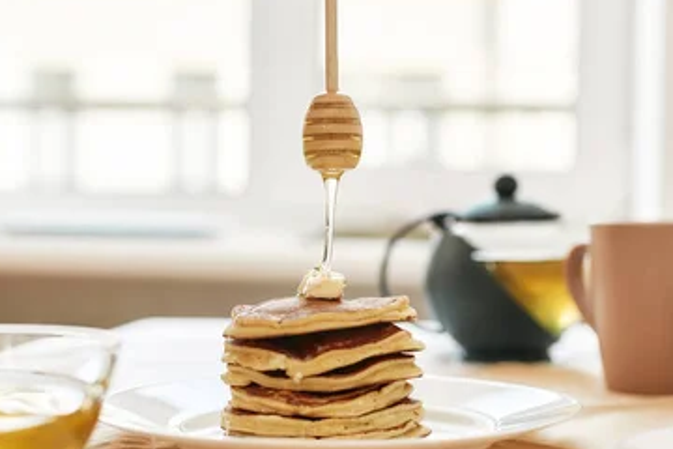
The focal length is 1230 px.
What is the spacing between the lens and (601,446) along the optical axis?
0.71m

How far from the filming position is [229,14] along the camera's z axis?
270cm

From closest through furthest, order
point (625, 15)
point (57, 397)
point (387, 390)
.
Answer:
point (57, 397) → point (387, 390) → point (625, 15)

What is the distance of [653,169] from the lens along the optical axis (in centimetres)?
230

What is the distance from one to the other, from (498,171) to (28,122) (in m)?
1.07

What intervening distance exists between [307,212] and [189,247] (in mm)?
450

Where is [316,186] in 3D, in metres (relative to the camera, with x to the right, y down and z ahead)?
(-0.04, -0.08, 2.64)

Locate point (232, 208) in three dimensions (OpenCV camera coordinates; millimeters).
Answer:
(-226, -35, 2704)

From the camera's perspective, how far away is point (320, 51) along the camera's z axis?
2.65 metres

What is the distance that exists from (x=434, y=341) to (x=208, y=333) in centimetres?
26

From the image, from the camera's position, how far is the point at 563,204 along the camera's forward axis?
2.58 m

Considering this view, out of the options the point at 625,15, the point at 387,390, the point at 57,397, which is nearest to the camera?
the point at 57,397

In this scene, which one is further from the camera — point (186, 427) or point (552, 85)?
point (552, 85)

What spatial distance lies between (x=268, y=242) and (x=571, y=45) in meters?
0.77

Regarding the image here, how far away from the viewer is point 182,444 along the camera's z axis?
24.4 inches

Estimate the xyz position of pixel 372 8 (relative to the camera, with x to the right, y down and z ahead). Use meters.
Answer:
(0.08, -0.47, 2.67)

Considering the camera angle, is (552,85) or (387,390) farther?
(552,85)

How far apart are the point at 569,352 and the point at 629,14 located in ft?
4.67

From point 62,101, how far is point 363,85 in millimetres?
701

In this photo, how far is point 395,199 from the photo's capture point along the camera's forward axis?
2626 mm

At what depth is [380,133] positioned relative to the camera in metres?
2.70

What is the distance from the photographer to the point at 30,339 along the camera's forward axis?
0.57 meters

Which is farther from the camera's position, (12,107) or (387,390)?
(12,107)
